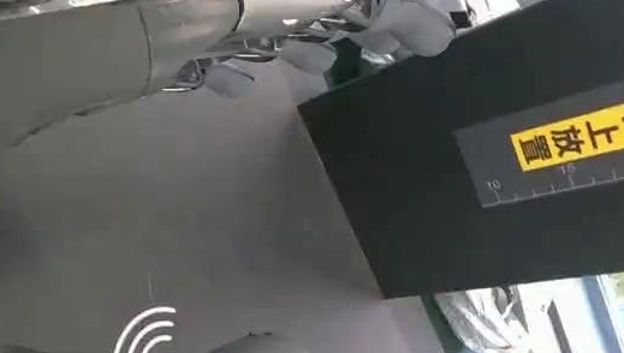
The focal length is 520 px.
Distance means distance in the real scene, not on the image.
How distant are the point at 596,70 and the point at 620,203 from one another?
70 mm

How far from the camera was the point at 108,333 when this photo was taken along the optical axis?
0.209 meters

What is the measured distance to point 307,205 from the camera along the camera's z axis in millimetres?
334

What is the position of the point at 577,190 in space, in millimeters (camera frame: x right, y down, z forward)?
(140, 7, 277)

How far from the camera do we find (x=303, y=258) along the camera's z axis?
319 millimetres

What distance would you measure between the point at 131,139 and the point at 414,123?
161 mm

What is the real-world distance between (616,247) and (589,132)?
0.215ft

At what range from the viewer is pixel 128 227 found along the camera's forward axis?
0.750ft

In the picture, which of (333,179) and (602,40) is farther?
(333,179)

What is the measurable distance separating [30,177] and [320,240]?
0.183 m

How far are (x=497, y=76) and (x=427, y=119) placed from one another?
0.046 m

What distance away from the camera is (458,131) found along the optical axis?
0.299 meters

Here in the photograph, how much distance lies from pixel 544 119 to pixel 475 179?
0.051 metres

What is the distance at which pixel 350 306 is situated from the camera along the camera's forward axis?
13.59 inches

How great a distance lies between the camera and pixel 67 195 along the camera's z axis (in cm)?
21.0

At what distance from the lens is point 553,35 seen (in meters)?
0.256

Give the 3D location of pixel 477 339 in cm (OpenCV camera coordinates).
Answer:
(15.8, 15.6, 49.6)

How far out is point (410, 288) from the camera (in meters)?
0.361

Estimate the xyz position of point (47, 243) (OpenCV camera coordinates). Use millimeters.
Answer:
(-103, 26, 199)
